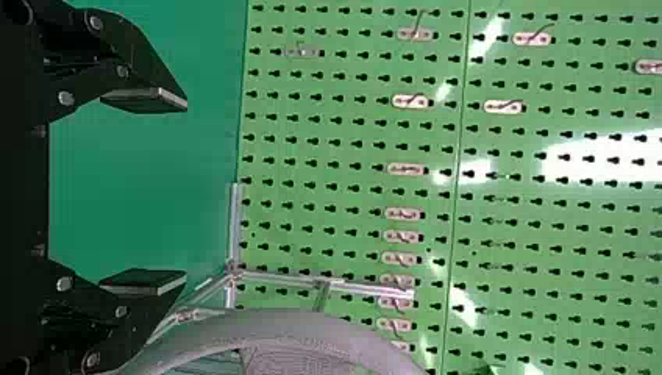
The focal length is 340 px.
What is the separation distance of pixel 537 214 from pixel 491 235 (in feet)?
0.381

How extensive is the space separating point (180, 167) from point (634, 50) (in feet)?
3.253

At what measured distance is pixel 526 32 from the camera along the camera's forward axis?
2.518 ft

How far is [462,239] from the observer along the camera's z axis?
2.596 feet

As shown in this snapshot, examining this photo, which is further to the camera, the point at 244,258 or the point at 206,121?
the point at 244,258

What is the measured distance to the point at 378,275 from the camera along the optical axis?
0.802 m

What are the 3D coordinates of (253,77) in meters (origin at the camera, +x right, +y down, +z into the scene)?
(-0.185, -0.272, 0.816)

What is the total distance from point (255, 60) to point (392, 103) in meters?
0.347

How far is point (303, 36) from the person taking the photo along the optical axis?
0.805 meters

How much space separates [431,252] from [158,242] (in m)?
0.579

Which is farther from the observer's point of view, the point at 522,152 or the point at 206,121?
the point at 522,152

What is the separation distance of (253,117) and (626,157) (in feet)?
2.863

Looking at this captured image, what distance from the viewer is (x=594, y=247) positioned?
769 mm

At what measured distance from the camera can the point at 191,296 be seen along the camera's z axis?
615 mm

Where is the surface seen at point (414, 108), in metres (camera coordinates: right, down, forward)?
(0.198, -0.190, 0.788)

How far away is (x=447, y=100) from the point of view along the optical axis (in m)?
0.784

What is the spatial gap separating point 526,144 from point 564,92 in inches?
5.63

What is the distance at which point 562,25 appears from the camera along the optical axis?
76.2 cm

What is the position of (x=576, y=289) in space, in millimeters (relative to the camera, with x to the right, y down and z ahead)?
(571, 231, 772)

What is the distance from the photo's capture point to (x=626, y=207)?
29.98 inches

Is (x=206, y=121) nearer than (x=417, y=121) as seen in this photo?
Yes
